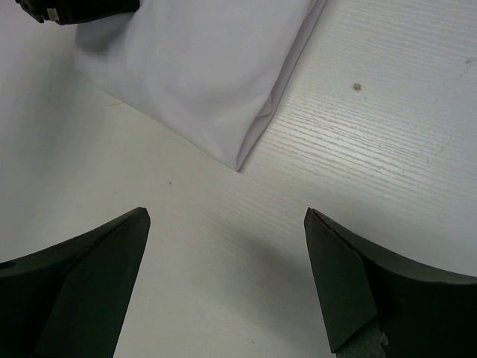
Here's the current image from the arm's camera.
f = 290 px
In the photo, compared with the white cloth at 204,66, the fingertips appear lower.
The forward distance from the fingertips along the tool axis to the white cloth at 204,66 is 14.1 centimeters.
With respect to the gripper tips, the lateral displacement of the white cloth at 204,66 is 2.2 centimeters left.
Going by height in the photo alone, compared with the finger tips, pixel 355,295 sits lower.
